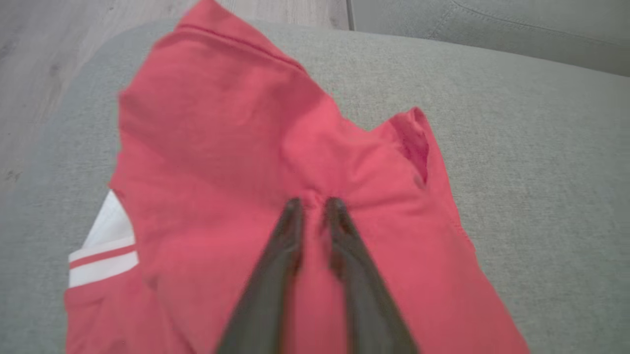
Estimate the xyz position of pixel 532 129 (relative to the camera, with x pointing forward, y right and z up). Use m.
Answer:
(0.205, 0.190, 0.051)

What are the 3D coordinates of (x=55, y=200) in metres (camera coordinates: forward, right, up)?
(0.144, -0.165, -0.008)

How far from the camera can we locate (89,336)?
106 mm

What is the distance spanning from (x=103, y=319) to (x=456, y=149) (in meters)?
0.237

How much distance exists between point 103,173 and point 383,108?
20.3 centimetres

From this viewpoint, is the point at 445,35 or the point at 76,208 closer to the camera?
the point at 76,208

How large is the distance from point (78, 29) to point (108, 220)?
35.30 inches

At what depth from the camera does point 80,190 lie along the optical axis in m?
0.147

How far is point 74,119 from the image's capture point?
0.169 metres

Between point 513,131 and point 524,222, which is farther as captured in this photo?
point 513,131

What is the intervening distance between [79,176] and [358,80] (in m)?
0.213

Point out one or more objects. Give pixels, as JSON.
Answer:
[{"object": "red garment", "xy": [221, 147]}]

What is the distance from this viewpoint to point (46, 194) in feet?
0.478

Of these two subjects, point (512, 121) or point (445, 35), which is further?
point (445, 35)

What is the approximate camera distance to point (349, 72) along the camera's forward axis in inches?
8.03

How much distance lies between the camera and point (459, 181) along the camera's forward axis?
0.557ft

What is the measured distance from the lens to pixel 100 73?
0.617 ft

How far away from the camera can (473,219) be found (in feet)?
0.522
